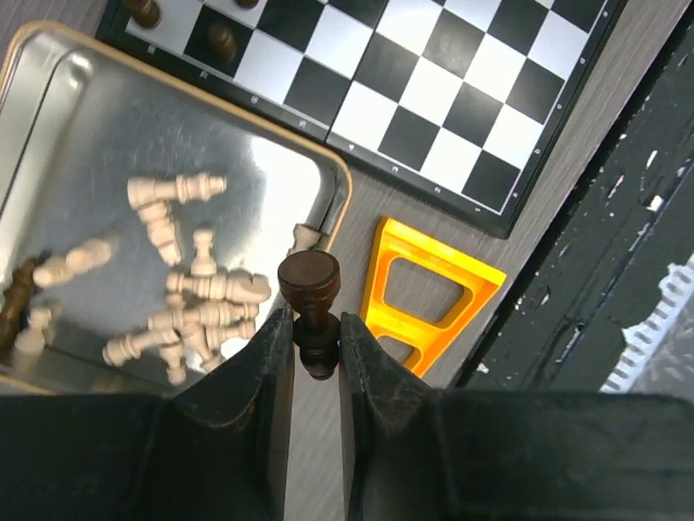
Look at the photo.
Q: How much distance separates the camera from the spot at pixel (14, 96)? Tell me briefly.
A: Close to 9.0 in.
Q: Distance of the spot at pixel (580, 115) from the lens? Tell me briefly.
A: I'd estimate 13.3 in.
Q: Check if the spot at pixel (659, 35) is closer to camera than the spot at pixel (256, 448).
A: no
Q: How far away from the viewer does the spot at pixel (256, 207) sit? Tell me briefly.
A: Somewhere near 11.8 in.
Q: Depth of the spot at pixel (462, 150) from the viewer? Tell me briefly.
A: Roughly 12.1 in from the viewpoint.
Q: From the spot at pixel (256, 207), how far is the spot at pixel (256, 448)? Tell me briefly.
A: Somewhere around 9.8 in.
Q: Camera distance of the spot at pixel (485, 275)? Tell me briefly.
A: Looks like 12.9 in.
